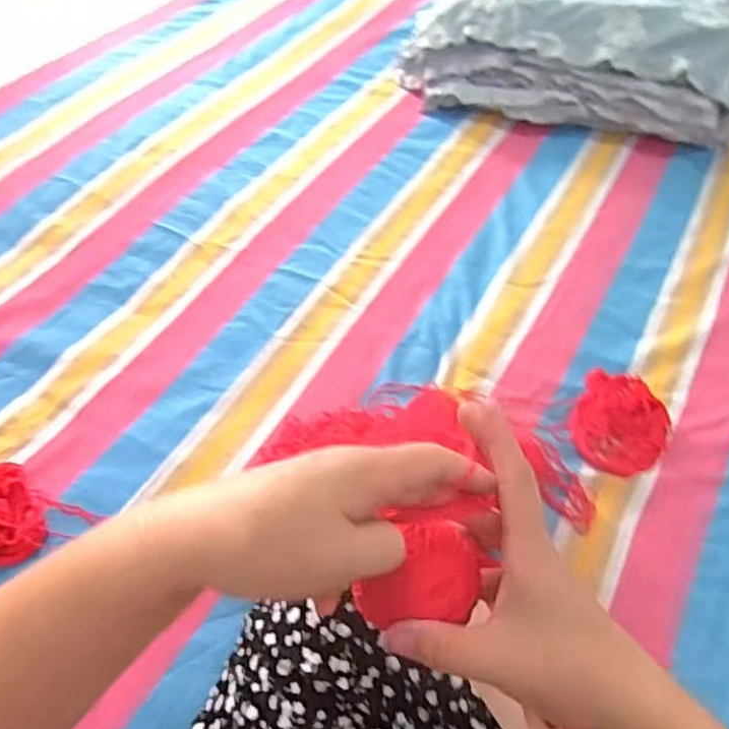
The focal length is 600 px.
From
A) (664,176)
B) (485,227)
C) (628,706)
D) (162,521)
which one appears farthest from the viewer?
(664,176)

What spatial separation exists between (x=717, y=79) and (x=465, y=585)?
0.999 metres

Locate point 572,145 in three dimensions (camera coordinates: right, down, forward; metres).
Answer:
(0.360, -0.377, 1.030)

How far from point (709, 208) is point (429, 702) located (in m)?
0.896

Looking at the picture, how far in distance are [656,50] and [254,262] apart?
0.717 m

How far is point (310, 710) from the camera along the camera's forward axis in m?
0.387

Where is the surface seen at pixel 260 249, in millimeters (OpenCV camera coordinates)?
(-148, -164, 855)

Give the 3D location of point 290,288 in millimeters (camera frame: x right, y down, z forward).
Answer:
(-100, -102, 806)

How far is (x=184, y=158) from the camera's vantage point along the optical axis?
0.966m

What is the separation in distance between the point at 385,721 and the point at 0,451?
20.42 inches

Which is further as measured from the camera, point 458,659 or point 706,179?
point 706,179

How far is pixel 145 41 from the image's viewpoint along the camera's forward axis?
1.171 m

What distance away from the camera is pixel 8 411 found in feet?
2.270

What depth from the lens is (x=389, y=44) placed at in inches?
47.75

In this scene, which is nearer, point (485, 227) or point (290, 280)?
point (290, 280)

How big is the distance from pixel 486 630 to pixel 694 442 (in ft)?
1.746

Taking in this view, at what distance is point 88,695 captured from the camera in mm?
265

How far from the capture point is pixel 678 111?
973 millimetres

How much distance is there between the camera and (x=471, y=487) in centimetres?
28.8

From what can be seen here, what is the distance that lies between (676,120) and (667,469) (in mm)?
634

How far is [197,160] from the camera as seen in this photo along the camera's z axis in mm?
970

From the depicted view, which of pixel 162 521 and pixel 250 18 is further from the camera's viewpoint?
pixel 250 18

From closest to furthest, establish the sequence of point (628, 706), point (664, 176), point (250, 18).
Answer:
point (628, 706), point (664, 176), point (250, 18)
